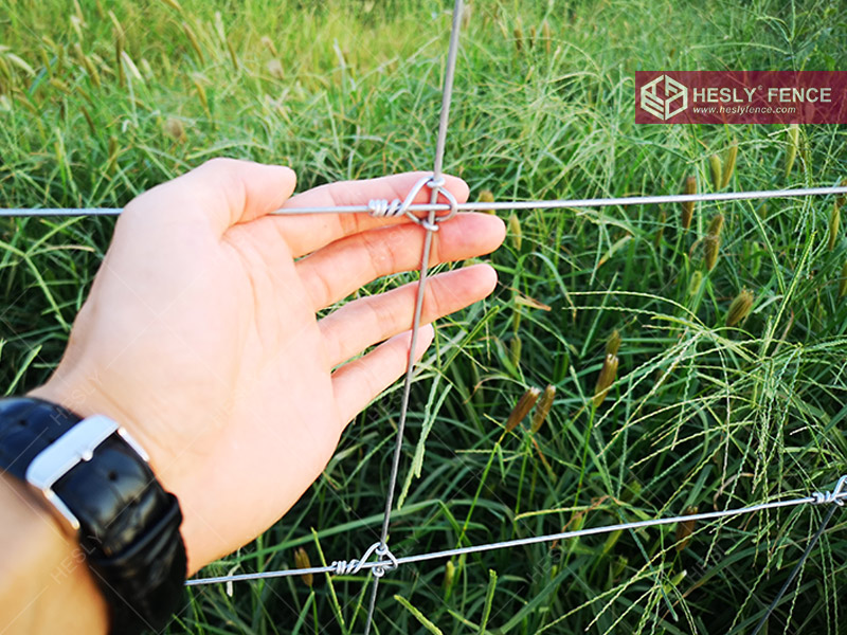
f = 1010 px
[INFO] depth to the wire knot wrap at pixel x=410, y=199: 35.6 centimetres
